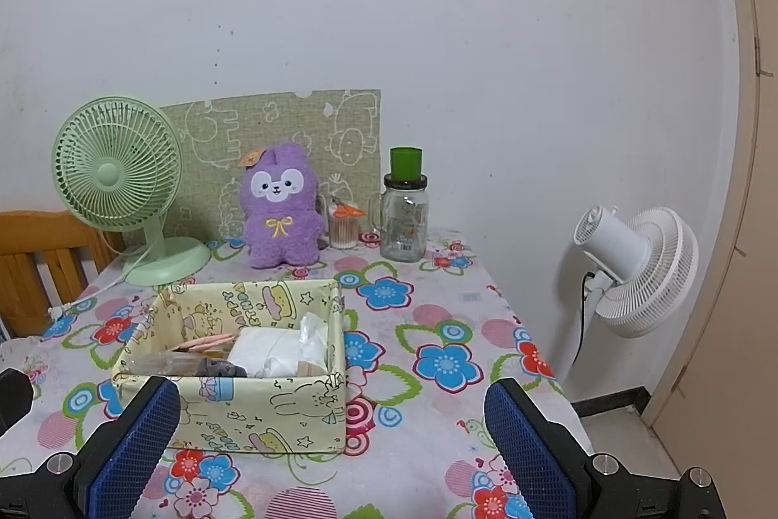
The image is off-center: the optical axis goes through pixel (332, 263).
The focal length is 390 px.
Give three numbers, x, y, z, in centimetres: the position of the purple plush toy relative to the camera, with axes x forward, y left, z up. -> (62.6, 8.4, 9.6)
